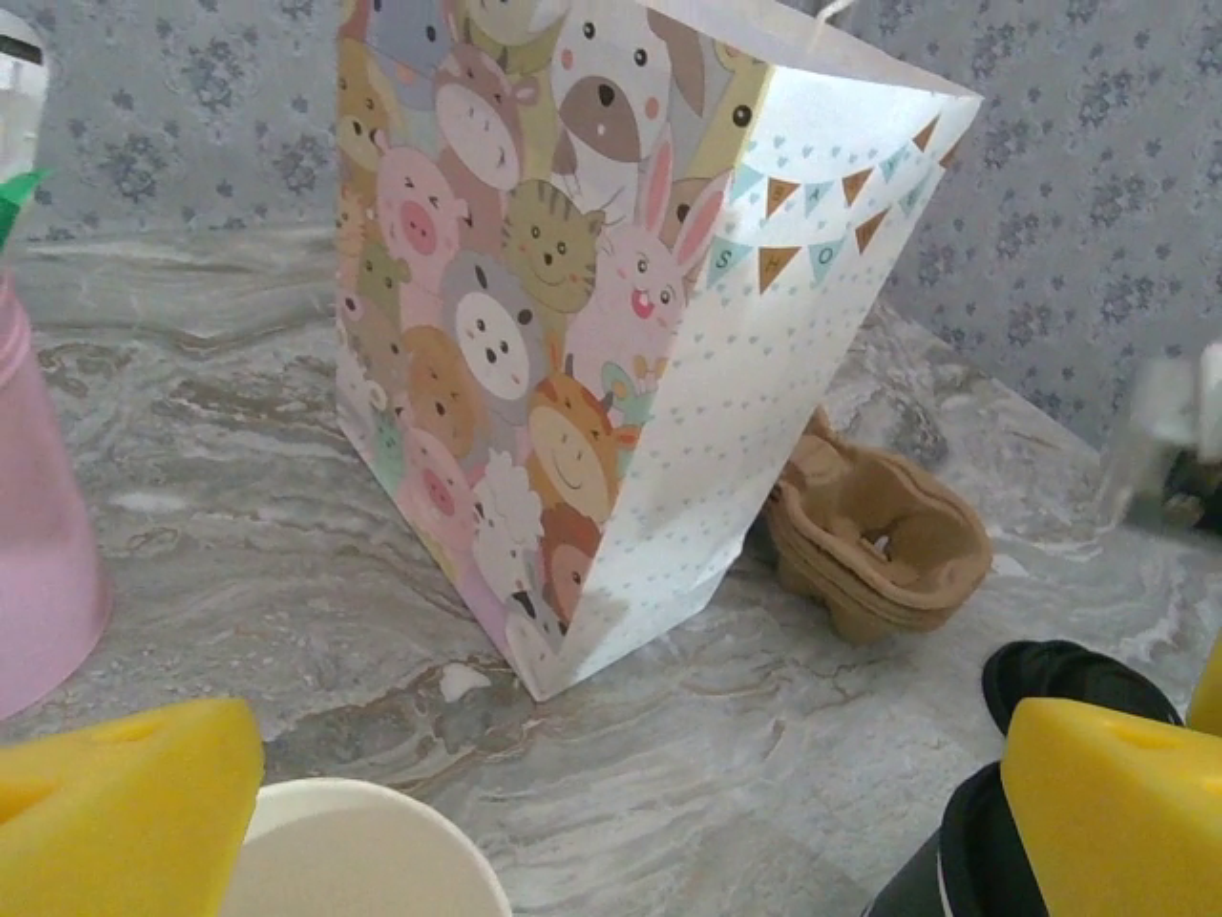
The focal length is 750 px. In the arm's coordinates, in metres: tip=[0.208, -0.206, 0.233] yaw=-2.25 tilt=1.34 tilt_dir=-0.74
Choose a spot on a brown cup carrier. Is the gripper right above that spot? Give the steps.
Brown cup carrier: at (875, 539)
Going straight down, the gripper lands: below the image
Error right in the image ≈ 0.199 m
Error up in the image ≈ 0.266 m
Image right, in the arm's axes = (cos(yaw), sin(yaw)) = (cos(-2.25), sin(-2.25)) = (-0.628, -0.778)
Image up, in the arm's axes = (-sin(yaw), cos(yaw)) = (0.778, -0.628)
Move = error right * image right + error up * image up = 0.199 * (-0.628, -0.778) + 0.266 * (0.778, -0.628) = (0.082, -0.322) m
New position = tip + move = (0.208, -0.206) + (0.082, -0.322) = (0.290, -0.528) m
Distance to move = sqrt(0.082^2 + (-0.322)^2) = 0.332 m
Lined up (within 0.02 m)? 0.332 >= 0.02, so no
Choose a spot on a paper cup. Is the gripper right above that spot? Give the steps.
Paper cup: at (350, 849)
Going straight down, the gripper lands: below the image
Error right in the image ≈ -0.040 m
Error up in the image ≈ 0.029 m
Image right, in the arm's axes = (cos(yaw), sin(yaw)) = (cos(-2.25), sin(-2.25)) = (-0.628, -0.778)
Image up, in the arm's axes = (-sin(yaw), cos(yaw)) = (0.778, -0.628)
Move = error right * image right + error up * image up = -0.040 * (-0.628, -0.778) + 0.029 * (0.778, -0.628) = (0.048, 0.013) m
New position = tip + move = (0.208, -0.206) + (0.048, 0.013) = (0.256, -0.193) m
Distance to move = sqrt(0.048^2 + 0.013^2) = 0.050 m
Lined up (within 0.02 m)? 0.050 >= 0.02, so no
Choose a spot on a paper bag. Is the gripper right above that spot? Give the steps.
Paper bag: at (631, 214)
Going straight down, the gripper lands: below the image
Error right in the image ≈ 0.000 m
Error up in the image ≈ 0.163 m
Image right, in the arm's axes = (cos(yaw), sin(yaw)) = (cos(-2.25), sin(-2.25)) = (-0.628, -0.778)
Image up, in the arm's axes = (-sin(yaw), cos(yaw)) = (0.778, -0.628)
Move = error right * image right + error up * image up = 0.000 * (-0.628, -0.778) + 0.163 * (0.778, -0.628) = (0.127, -0.102) m
New position = tip + move = (0.208, -0.206) + (0.127, -0.102) = (0.335, -0.308) m
Distance to move = sqrt(0.127^2 + (-0.102)^2) = 0.163 m
Lined up (within 0.02 m)? 0.163 >= 0.02, so no
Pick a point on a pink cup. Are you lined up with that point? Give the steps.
Pink cup: at (52, 583)
Going straight down, the gripper lands: below the image
Error right in the image ≈ -0.173 m
Error up in the image ≈ 0.128 m
Image right, in the arm's axes = (cos(yaw), sin(yaw)) = (cos(-2.25), sin(-2.25)) = (-0.628, -0.778)
Image up, in the arm's axes = (-sin(yaw), cos(yaw)) = (0.778, -0.628)
Move = error right * image right + error up * image up = -0.173 * (-0.628, -0.778) + 0.128 * (0.778, -0.628) = (0.208, 0.054) m
New position = tip + move = (0.208, -0.206) + (0.208, 0.054) = (0.416, -0.152) m
Distance to move = sqrt(0.208^2 + 0.054^2) = 0.215 m
Lined up (within 0.02 m)? 0.215 >= 0.02, so no
